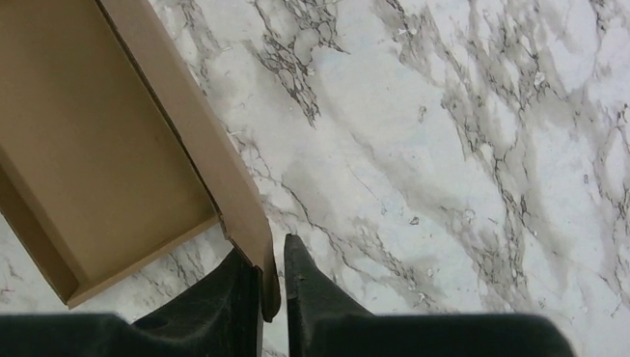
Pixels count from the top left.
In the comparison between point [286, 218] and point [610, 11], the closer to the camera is point [286, 218].
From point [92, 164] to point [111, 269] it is 7 cm.
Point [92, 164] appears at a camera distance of 26 cm.
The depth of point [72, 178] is 26 cm.
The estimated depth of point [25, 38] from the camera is 25 cm.
